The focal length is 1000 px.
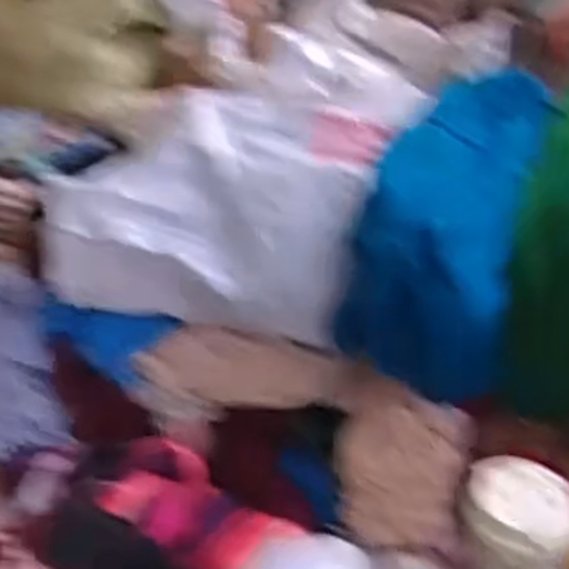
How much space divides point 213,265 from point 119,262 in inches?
3.72

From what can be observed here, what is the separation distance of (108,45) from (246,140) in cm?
155.0

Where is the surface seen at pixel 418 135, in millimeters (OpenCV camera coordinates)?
(140, -156, 1043)

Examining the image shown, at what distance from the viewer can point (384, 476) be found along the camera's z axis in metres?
0.98

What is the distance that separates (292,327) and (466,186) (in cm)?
21.3

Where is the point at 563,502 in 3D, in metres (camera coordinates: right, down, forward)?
(0.232, 0.182, 0.811)

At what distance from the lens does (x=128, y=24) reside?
250.6 centimetres

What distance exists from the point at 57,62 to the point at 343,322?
5.429 ft

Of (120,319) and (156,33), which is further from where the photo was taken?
(156,33)

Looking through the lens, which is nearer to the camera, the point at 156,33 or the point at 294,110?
the point at 294,110

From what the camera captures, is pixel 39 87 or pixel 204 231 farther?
pixel 39 87

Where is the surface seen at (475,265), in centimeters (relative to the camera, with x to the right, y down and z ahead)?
(16.6, -1.6, 86.2)

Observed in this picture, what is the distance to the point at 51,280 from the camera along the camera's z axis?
101.9 centimetres

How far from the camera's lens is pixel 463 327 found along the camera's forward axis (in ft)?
2.86

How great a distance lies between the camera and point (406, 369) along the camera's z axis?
905 millimetres

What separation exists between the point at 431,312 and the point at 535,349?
0.419ft

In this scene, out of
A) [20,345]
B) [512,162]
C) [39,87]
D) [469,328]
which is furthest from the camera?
[39,87]

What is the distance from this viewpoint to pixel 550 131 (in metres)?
1.00

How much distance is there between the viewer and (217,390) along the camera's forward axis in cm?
104.1

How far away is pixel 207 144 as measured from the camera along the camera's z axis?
102.9 centimetres

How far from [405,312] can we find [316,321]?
0.356 ft

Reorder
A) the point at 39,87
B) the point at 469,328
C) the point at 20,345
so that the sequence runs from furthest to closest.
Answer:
the point at 39,87 → the point at 20,345 → the point at 469,328

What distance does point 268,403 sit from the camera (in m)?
1.03
